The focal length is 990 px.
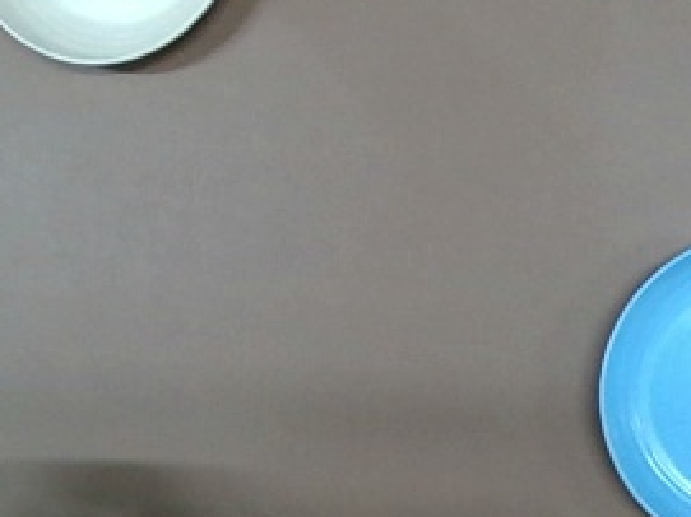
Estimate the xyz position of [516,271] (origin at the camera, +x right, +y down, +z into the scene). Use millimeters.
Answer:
(106, 8, 612)

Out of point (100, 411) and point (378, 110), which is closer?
point (378, 110)

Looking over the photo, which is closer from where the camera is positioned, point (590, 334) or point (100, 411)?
point (590, 334)

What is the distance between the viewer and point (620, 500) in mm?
586

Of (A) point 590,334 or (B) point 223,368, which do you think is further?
(B) point 223,368

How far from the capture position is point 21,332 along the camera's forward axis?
72.3 cm

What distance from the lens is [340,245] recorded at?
2.131 feet

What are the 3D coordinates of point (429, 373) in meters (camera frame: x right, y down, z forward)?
(0.054, 0.073, 0.628)

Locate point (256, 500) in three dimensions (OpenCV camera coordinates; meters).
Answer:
(-0.059, 0.162, 0.665)

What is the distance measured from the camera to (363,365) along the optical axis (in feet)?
2.110

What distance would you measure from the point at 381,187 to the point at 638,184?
0.162 meters

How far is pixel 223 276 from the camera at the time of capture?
675 mm

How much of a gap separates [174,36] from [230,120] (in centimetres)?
6.0

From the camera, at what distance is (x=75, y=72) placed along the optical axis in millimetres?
712

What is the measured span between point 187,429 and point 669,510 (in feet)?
1.061

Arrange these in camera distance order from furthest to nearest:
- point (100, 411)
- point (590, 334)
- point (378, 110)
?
point (100, 411) → point (378, 110) → point (590, 334)

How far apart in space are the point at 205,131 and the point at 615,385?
314mm

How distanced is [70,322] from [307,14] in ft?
0.861

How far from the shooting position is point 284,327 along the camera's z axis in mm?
661

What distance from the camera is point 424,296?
631 mm

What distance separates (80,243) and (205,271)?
92 millimetres

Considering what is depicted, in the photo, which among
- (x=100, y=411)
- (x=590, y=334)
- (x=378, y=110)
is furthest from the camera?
(x=100, y=411)

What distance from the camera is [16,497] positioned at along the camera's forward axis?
0.724m
